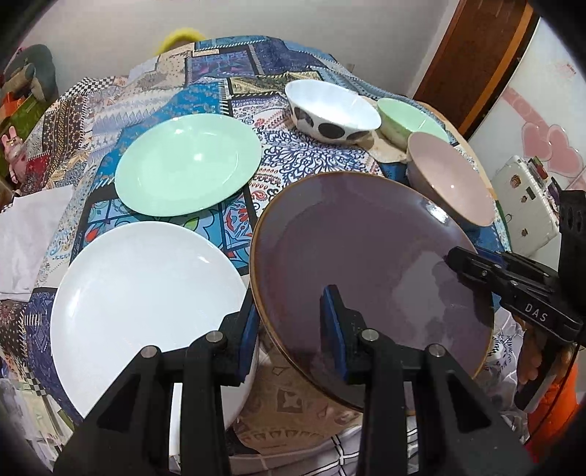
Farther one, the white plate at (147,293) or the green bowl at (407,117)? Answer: The green bowl is deeper.
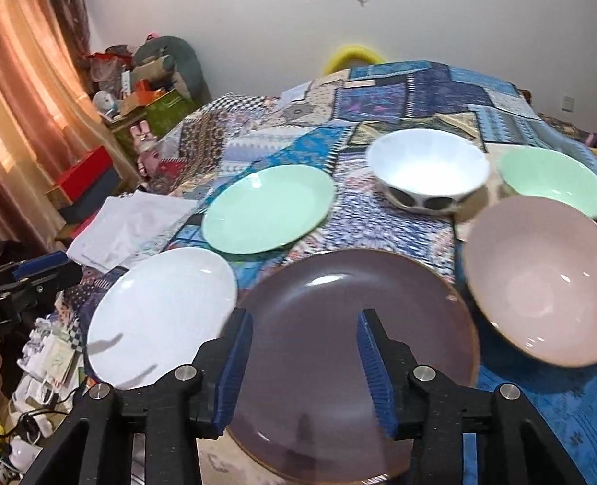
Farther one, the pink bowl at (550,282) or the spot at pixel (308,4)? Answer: The spot at pixel (308,4) is deeper.
